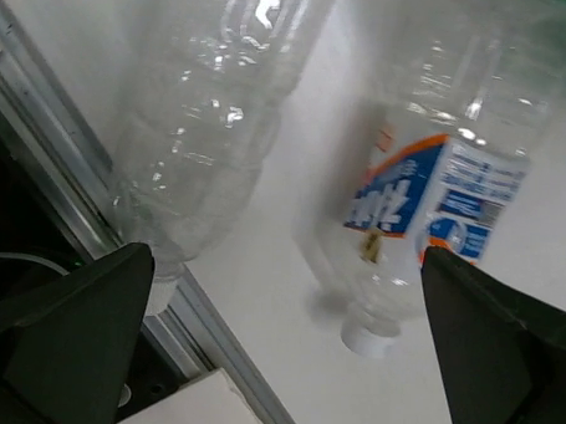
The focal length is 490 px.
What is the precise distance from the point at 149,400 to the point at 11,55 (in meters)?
0.209

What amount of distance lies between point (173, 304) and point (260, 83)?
0.140m

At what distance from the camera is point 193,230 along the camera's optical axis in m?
0.227

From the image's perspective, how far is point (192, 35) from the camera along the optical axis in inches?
8.19

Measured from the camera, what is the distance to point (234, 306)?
29.3 cm

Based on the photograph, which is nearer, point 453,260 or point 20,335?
point 20,335

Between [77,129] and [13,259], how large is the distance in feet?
0.228

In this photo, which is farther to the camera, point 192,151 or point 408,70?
point 408,70

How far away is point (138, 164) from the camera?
212 millimetres

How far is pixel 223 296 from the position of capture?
0.289 meters

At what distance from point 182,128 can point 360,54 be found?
0.101 m

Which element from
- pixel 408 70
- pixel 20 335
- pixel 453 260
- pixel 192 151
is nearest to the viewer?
pixel 20 335

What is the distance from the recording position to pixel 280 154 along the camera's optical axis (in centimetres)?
26.1

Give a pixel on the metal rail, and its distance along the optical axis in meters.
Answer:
[62, 163], 0.245 meters

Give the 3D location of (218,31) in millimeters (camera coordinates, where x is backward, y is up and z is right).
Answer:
(-204, 76, -27)

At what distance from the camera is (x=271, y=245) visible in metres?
0.281

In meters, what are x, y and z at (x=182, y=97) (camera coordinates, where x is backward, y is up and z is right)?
(-0.209, 0.049, -0.043)

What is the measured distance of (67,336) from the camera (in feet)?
0.330

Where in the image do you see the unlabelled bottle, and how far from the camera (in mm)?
(230, 83), 210 mm
